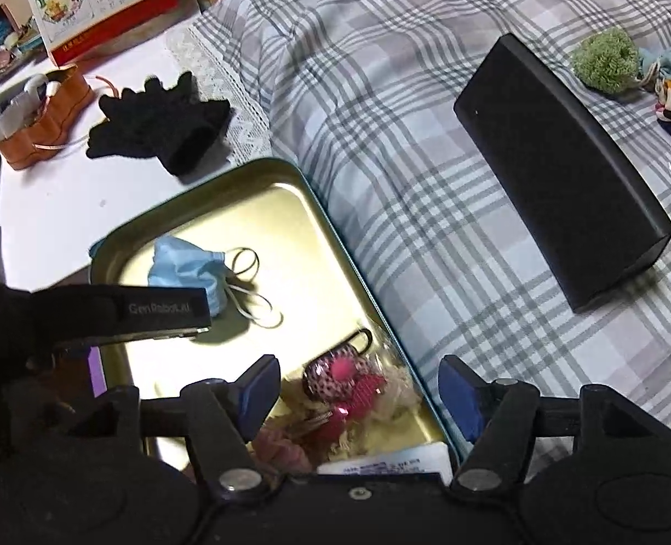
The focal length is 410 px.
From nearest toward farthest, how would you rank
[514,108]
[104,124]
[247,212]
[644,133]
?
[514,108], [644,133], [247,212], [104,124]

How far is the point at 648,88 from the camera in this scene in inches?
10.14

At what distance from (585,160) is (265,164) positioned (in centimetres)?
23.9

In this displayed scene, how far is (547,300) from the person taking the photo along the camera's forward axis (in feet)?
0.66

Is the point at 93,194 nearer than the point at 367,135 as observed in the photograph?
No

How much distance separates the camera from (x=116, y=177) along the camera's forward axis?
0.41 metres

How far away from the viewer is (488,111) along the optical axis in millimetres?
230

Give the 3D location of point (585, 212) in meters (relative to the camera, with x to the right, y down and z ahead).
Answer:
(0.126, -0.030, 0.178)

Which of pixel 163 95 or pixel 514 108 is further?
pixel 163 95

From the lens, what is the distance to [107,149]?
1.402ft

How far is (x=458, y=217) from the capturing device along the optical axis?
0.23 m

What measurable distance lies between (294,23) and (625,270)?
378 mm

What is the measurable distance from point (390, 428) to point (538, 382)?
102 millimetres

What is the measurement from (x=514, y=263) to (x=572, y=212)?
4.5 cm

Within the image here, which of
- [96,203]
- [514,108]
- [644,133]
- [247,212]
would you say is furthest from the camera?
[96,203]

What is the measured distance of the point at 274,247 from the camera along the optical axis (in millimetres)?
318

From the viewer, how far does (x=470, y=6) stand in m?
0.32

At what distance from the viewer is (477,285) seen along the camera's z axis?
21.6 cm

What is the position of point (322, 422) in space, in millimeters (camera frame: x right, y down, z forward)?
(-8, 91, 238)

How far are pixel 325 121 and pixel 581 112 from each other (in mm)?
186

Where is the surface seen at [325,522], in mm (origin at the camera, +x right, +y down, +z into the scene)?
(-2, 35, 49)

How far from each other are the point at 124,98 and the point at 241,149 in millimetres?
224

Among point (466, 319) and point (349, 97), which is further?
point (349, 97)
